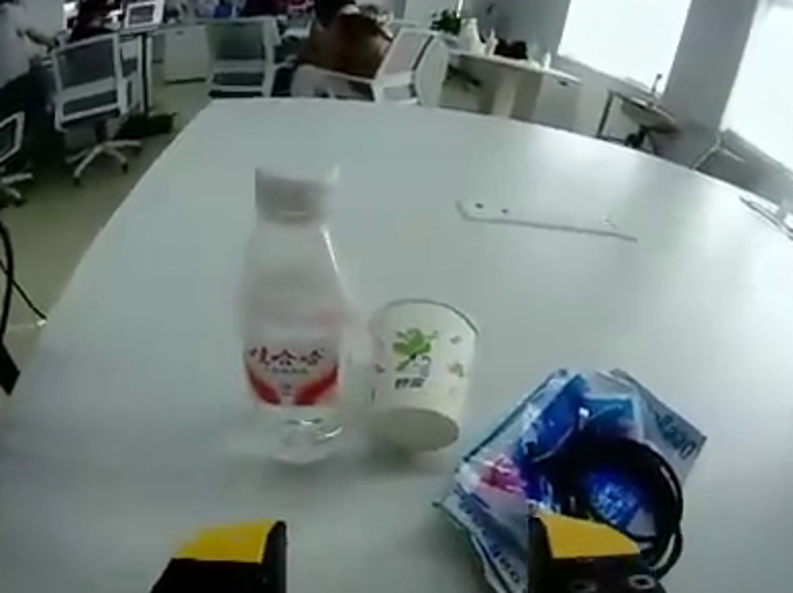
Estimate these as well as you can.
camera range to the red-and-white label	19 cm.
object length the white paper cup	9 cm.
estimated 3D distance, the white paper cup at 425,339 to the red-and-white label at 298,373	9 cm.
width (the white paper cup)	6 cm.
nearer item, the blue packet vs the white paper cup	The blue packet.
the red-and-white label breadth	4 cm.
